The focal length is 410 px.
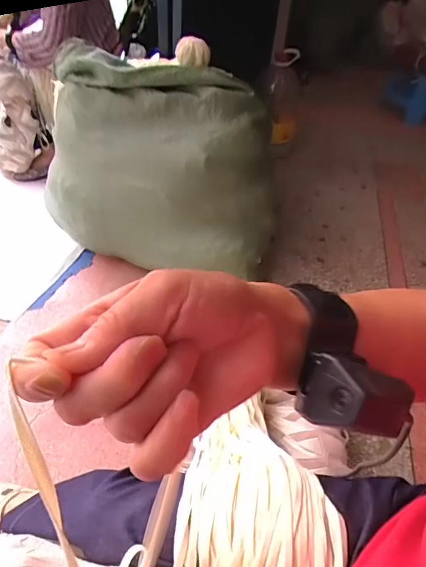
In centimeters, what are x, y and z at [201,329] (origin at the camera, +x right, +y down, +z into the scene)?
(-0.5, 1.9, 17.1)

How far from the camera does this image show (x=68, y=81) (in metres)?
1.050

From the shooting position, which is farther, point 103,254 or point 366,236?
point 366,236

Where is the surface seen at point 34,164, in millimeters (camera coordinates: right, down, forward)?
(-742, -494, 1687)

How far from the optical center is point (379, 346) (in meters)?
0.243

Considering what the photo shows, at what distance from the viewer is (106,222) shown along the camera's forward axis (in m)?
1.122

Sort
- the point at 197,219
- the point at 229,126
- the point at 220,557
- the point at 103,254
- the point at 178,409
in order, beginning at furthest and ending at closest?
the point at 103,254, the point at 197,219, the point at 229,126, the point at 220,557, the point at 178,409

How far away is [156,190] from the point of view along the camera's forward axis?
1111 mm

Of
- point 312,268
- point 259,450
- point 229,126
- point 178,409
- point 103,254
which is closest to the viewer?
point 178,409

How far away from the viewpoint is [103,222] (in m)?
1.122

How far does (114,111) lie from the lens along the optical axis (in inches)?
40.67

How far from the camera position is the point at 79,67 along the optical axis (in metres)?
0.986

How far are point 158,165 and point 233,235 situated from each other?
29.0 cm

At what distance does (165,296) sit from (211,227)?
3.269ft

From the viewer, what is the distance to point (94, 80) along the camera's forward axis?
0.995 m

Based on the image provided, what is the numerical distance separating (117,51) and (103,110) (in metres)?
0.647

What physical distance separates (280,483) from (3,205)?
177.9 centimetres

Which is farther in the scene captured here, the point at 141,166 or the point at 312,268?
the point at 312,268

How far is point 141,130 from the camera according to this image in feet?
3.412

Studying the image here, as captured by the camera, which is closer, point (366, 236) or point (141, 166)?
point (141, 166)

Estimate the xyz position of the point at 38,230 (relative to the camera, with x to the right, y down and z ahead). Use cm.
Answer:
(-66.9, -20.5, 155.2)

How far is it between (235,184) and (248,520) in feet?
2.830

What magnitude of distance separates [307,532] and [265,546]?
1.60 inches
